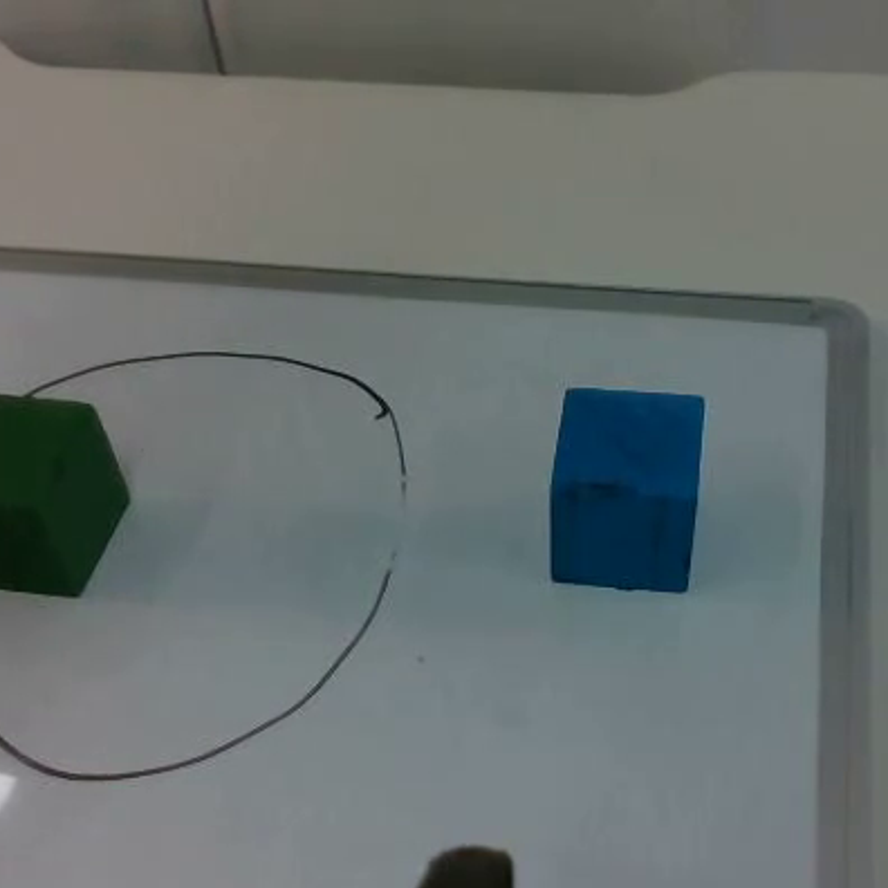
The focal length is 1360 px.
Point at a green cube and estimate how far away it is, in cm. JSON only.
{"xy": [19, 498], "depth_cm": 44.8}
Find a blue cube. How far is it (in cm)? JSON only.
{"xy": [631, 447], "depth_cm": 45.6}
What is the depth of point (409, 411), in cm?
54.5
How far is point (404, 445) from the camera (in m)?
0.533
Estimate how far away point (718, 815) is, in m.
0.422
